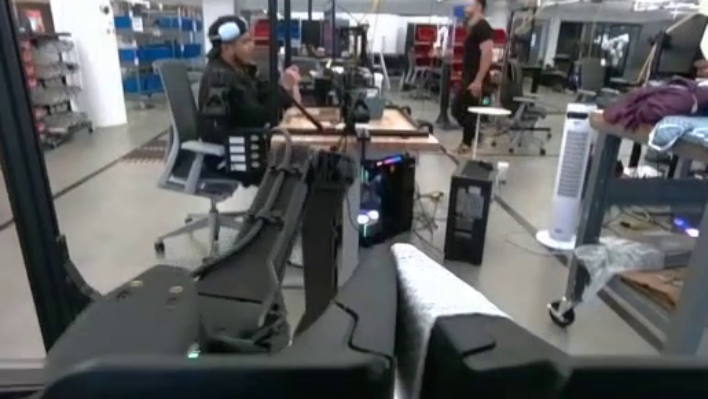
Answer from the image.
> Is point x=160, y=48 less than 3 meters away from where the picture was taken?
Nope.
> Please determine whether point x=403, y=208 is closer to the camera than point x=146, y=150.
Yep.
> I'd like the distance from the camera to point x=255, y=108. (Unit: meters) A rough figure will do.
2.0 meters.
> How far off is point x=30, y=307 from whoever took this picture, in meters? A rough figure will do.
2.0 meters.
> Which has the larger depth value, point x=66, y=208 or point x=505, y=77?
Point x=505, y=77.
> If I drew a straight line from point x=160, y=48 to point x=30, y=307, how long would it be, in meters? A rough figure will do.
4.2 meters.
